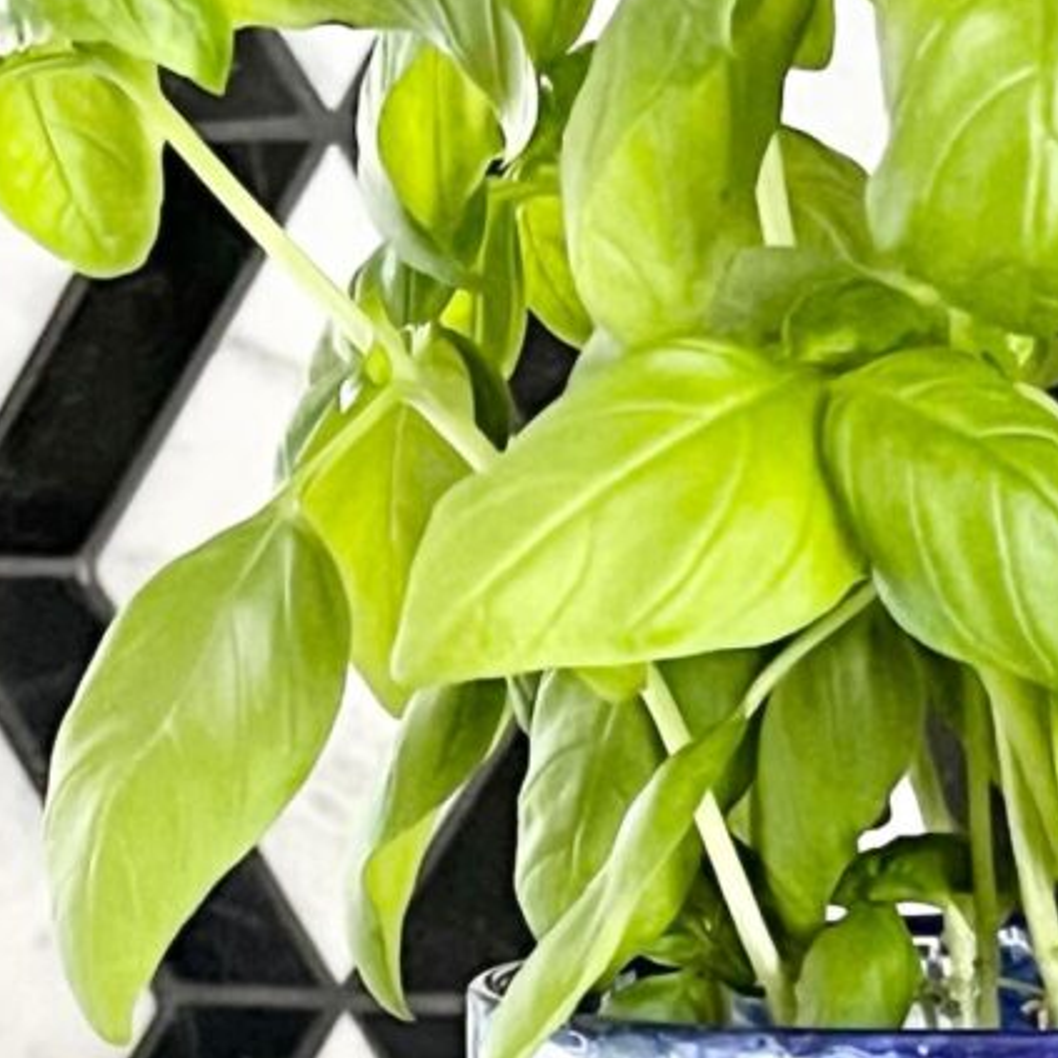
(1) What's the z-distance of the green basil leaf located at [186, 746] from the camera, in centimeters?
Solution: Roughly 54.4 centimeters.
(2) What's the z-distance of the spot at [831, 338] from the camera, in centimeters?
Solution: Roughly 52.0 centimeters.
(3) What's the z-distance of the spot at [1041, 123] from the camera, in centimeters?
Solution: Roughly 49.4 centimeters.
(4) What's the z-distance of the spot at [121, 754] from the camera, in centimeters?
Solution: Roughly 54.7 centimeters.
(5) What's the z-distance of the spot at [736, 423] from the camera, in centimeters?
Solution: Roughly 50.2 centimeters.
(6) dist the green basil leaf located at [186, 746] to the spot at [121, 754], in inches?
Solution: I get 0.3 inches.
